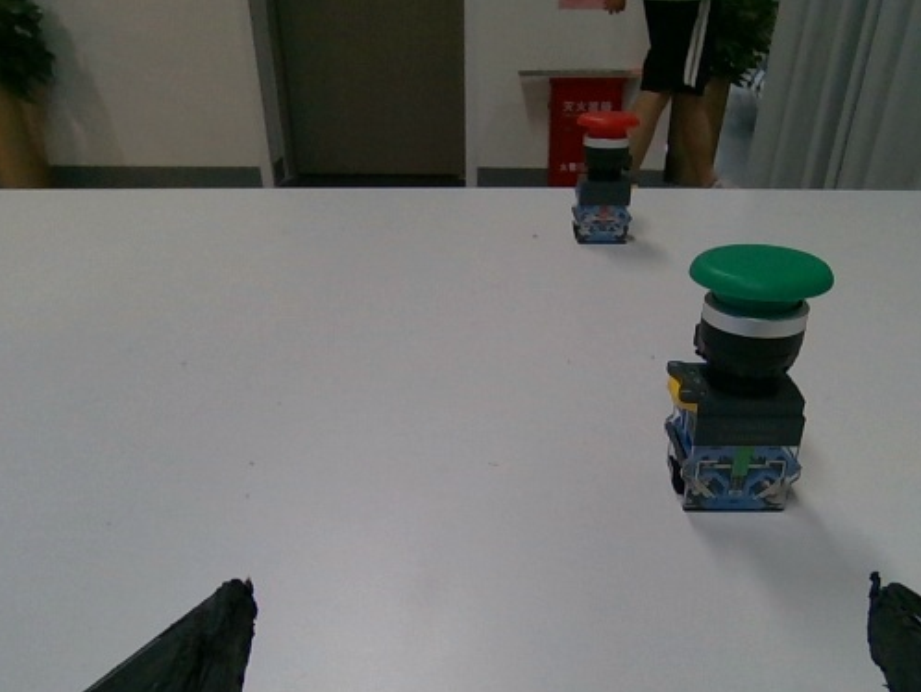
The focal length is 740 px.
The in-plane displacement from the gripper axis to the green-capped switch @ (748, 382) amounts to 6.9 cm to the right and 2.6 cm down.
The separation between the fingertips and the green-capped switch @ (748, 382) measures 14.4 cm.
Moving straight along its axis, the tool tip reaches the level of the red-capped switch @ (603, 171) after 40.8 cm.
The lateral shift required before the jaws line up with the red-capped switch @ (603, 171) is 6.3 cm to the right.
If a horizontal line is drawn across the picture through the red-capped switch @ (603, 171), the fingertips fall below it.
